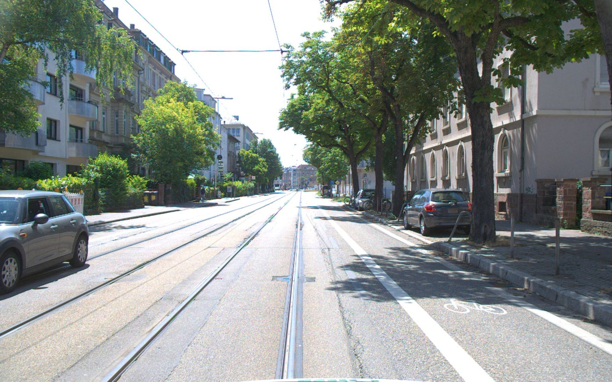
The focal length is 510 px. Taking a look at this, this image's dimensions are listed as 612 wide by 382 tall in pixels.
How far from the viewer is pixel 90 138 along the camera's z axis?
137 ft

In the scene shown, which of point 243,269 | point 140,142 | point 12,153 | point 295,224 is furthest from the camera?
point 140,142

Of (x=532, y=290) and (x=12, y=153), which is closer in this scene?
(x=532, y=290)

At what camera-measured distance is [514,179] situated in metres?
21.6

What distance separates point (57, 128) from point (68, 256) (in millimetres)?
30115

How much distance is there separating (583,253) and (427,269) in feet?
11.8

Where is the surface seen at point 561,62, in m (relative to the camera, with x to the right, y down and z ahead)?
(7.59, -3.62, 15.61)

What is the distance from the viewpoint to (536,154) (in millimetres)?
19577

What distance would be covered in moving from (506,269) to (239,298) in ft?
17.3

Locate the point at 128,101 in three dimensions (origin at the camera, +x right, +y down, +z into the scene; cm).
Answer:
(-1678, -762, 4742)

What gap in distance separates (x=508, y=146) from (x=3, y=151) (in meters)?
27.1

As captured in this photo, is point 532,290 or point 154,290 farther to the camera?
point 532,290

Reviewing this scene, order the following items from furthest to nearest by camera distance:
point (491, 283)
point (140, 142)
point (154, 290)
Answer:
point (140, 142) → point (491, 283) → point (154, 290)

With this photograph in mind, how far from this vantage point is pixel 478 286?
8375mm

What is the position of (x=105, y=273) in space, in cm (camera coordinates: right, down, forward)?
(-373, 148, 936)

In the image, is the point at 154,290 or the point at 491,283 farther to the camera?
the point at 491,283

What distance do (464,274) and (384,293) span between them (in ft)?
8.80

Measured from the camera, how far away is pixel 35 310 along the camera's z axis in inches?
260

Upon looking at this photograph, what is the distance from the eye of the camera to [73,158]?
38.6 metres

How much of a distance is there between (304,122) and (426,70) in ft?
62.9

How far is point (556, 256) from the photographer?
35.0 ft

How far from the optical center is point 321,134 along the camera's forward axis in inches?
1725

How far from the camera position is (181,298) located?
7188 mm
